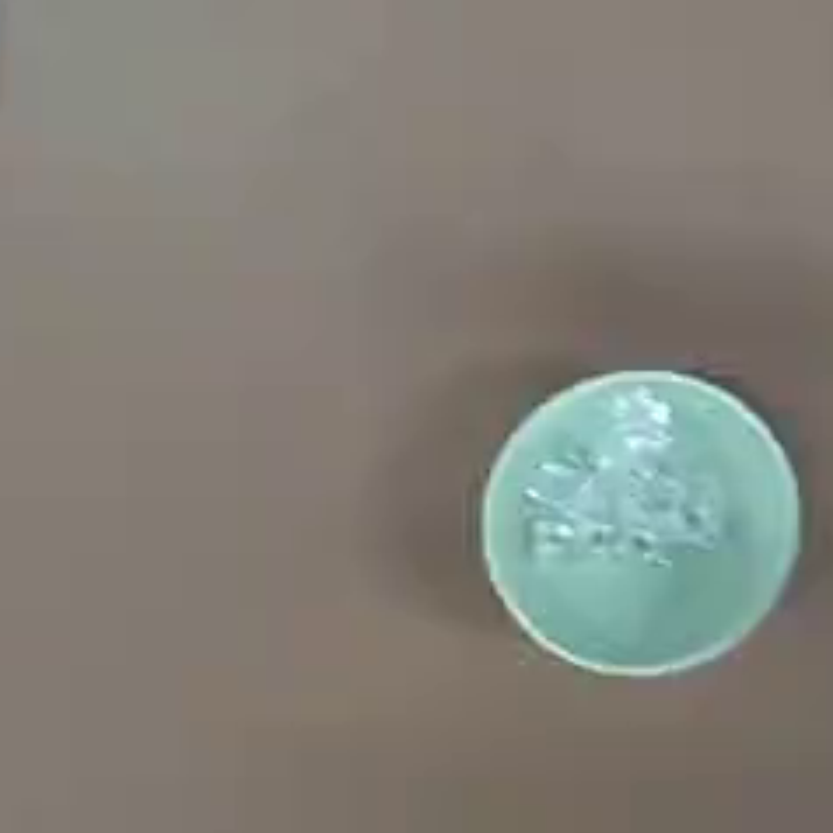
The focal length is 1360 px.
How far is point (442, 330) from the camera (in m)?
0.55
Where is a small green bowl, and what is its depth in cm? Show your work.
Position in the image: (614, 617)
Edge pixels: (484, 523), (799, 523)
Size in the image = 799 - 484 = 315 px
Physical size ≈ 13.2 cm
Depth = focal length · physical size / size in the image = 1360 · 13.2 / 315 = 57.0 cm
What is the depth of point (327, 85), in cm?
52.4
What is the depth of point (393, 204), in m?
0.54
